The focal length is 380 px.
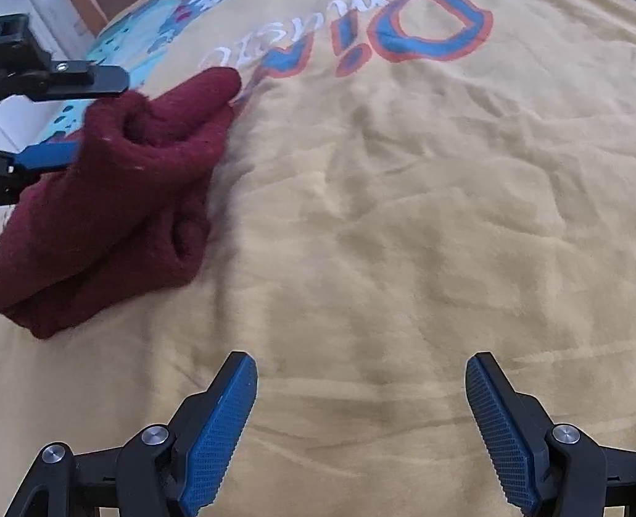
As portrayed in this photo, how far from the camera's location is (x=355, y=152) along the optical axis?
0.235 meters

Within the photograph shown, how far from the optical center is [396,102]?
0.817 feet

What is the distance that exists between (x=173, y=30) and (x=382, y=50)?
32.57 inches

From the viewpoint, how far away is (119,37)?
112.0 centimetres

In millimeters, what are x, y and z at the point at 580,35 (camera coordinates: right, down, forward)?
(222, -197, 230)

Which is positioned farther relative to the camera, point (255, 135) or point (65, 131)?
point (65, 131)

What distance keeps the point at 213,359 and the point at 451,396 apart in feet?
0.406

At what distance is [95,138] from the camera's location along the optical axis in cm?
17.3

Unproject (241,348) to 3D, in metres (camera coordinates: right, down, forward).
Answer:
(-0.040, 0.046, 0.191)

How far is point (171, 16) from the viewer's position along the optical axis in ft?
3.238

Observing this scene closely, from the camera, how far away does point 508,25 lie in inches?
10.60

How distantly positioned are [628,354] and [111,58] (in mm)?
1410

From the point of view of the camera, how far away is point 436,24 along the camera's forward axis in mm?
311

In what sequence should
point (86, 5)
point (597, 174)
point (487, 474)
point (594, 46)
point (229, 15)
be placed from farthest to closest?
point (86, 5)
point (229, 15)
point (594, 46)
point (597, 174)
point (487, 474)

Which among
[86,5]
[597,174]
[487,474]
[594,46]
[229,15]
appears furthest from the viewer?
[86,5]

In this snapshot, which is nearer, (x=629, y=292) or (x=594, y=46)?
(x=629, y=292)

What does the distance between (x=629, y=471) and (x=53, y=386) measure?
0.356 metres

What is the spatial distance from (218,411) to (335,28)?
1.392 feet

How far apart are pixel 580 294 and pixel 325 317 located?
119 mm

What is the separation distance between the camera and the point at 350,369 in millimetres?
165

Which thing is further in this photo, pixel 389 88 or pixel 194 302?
pixel 389 88

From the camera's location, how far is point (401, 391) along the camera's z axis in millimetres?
152

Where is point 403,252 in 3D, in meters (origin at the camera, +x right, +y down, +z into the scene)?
(0.041, -0.003, 0.183)
